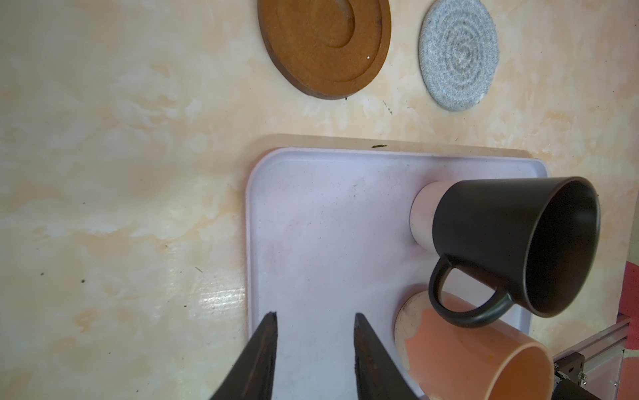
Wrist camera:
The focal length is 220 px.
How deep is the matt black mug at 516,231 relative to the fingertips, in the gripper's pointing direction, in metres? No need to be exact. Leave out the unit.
0.05
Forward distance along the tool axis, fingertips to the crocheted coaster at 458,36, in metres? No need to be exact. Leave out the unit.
0.20
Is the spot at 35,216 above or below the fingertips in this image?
above
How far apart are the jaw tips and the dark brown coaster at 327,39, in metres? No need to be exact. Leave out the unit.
0.19
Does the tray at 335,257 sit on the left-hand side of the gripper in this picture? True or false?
false
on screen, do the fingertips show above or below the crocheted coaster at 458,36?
below
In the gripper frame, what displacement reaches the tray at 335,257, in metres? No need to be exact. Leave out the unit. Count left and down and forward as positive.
[-0.02, 0.05, 0.10]
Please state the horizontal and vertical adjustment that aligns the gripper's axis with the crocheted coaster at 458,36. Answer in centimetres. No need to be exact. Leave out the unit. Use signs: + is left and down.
[-15, -12]
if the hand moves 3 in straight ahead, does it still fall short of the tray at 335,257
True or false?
true
